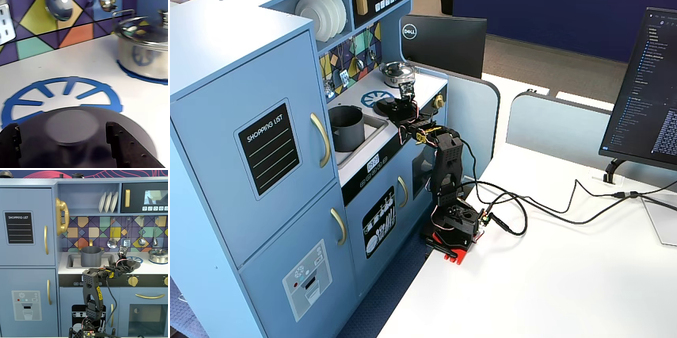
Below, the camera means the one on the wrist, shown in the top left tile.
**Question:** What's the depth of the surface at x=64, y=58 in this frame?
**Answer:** 30 centimetres

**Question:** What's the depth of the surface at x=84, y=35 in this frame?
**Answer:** 34 centimetres

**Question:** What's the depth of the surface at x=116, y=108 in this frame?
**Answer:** 19 centimetres

